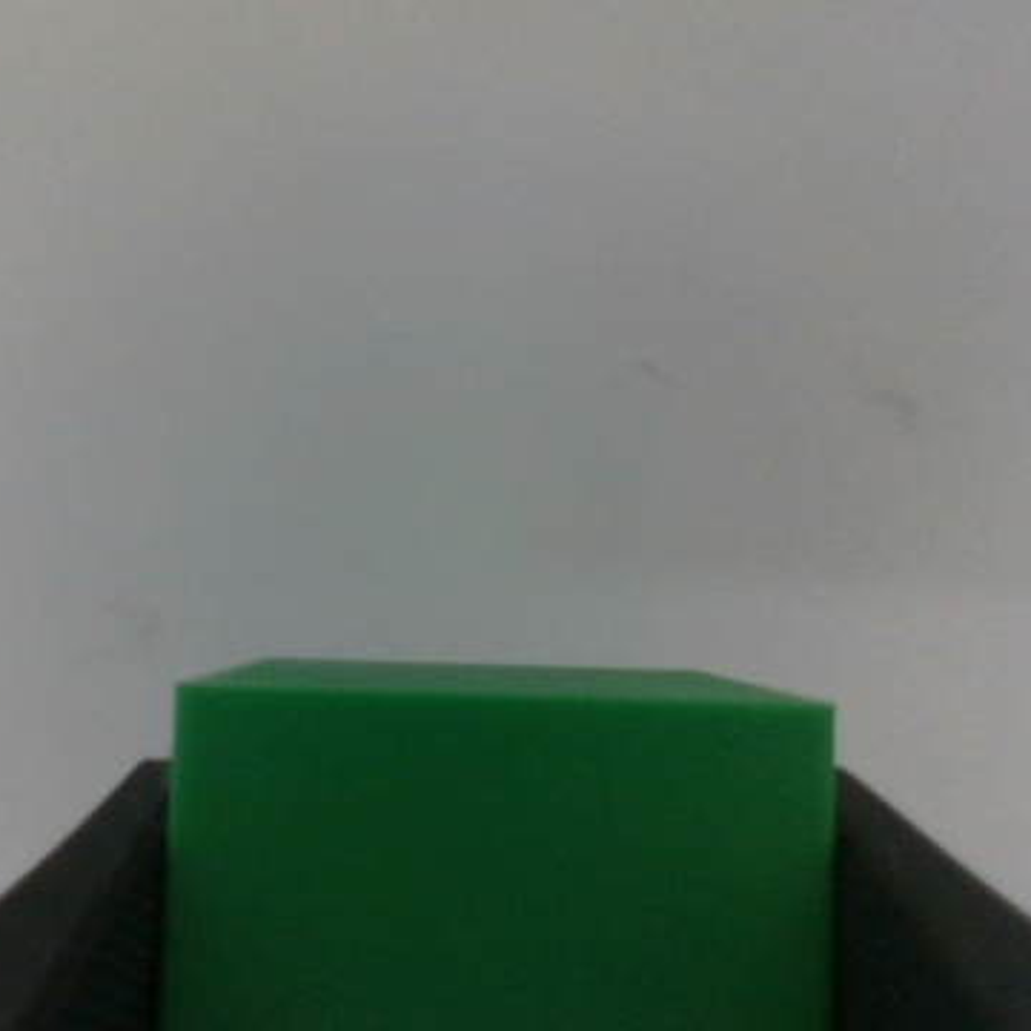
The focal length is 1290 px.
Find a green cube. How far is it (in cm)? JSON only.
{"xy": [499, 846], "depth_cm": 10.5}
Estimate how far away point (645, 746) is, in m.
0.107
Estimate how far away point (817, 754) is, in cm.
10.7
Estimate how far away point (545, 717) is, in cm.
10.7
